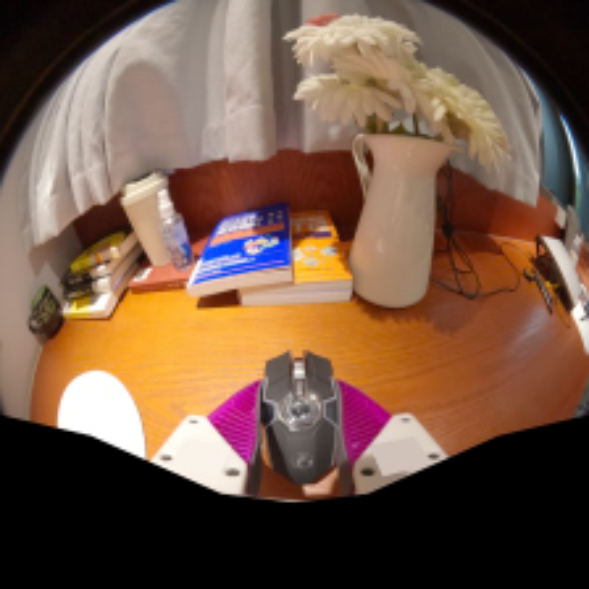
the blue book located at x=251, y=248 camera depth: 32.1 centimetres
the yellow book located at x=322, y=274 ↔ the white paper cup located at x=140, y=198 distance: 30.0 centimetres
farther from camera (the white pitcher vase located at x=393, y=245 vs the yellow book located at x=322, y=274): the yellow book
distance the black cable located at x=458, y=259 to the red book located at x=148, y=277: 59.6 centimetres
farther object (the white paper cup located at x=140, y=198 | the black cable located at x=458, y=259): the black cable
